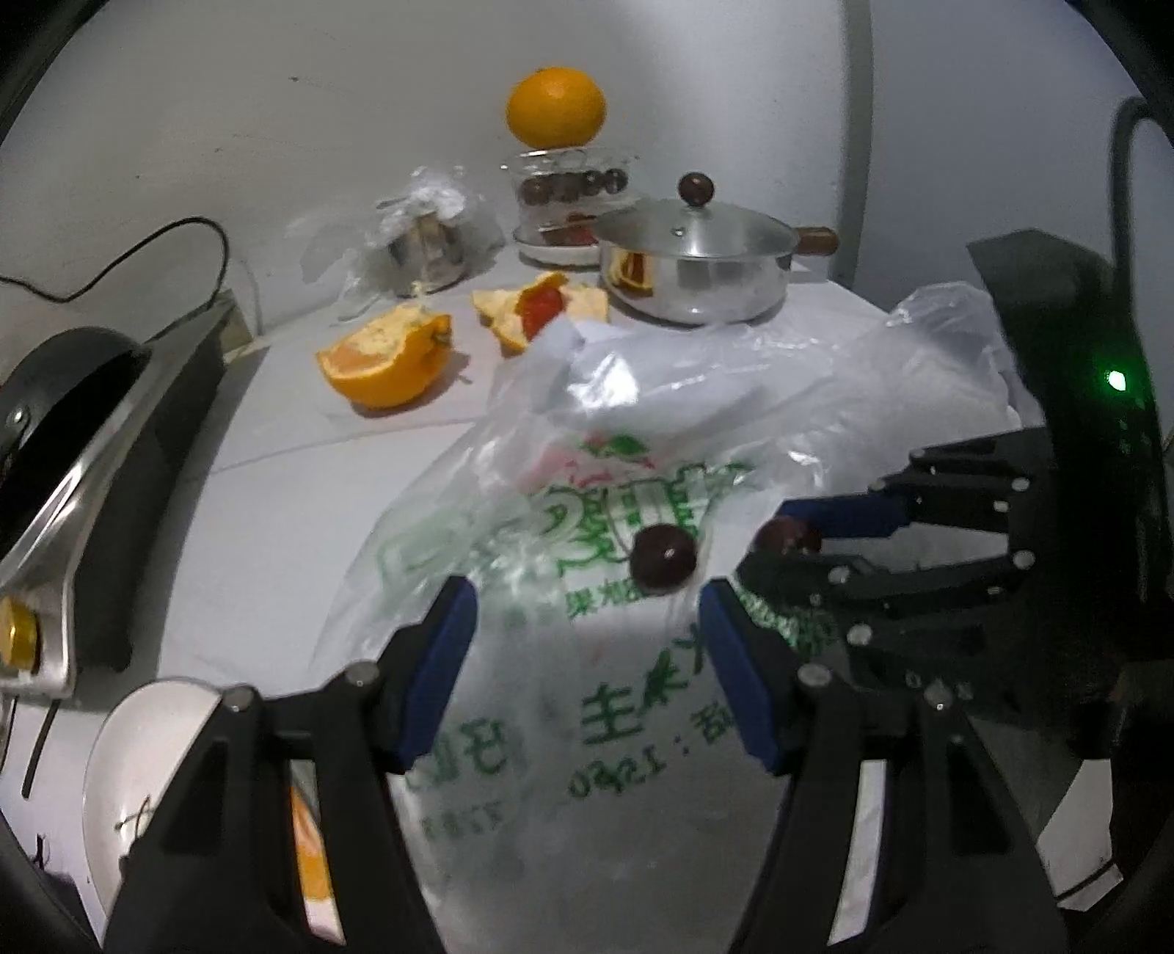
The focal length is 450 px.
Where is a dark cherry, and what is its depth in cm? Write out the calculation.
Position in the image: (662, 561)
Endpoints: (657, 524), (669, 592)
Span in the image = √((669 − 657)² + (592 − 524)²) = 69 px
Real span ≈ 2.6 cm
Depth = focal length × real span ÷ span in the image = 450 × 2.6 ÷ 69 = 17.0 cm
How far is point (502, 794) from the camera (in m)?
0.124
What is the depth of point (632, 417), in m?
0.147
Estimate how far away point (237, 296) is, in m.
0.404
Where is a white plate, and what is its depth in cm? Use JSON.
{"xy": [564, 256], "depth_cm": 40.3}
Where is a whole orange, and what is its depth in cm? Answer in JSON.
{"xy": [556, 107], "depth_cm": 30.0}
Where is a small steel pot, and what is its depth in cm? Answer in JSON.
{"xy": [695, 260], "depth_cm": 27.3}
